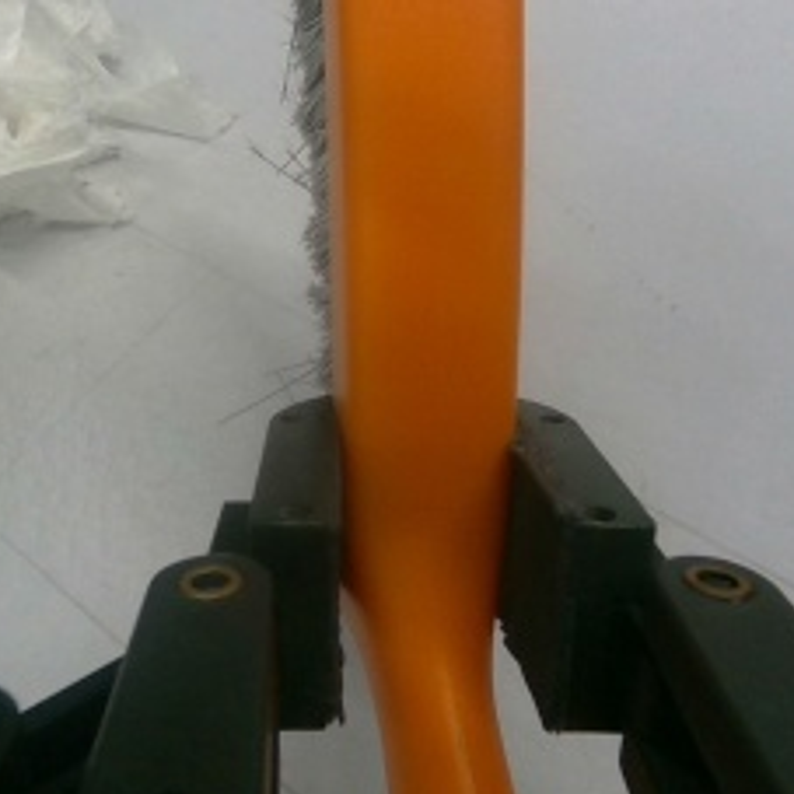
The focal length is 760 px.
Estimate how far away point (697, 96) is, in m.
0.241
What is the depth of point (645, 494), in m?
0.170
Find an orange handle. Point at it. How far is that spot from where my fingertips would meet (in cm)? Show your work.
Where the fingertips would meet: at (408, 463), depth ≈ 11.2 cm
Orange handle: at (424, 57), depth ≈ 8.5 cm
Forward = object depth − fingertip depth = 8.5 − 11.2 = -2.7 cm
Right of the fingertips ≈ 0.0 cm
Down from the fingertips ≈ -4.7 cm
Distance = √(forward² + right² + down²) = √((-2.7)² + 0.0² + (-4.7)²) = 5.4 cm
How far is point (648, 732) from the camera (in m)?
0.072
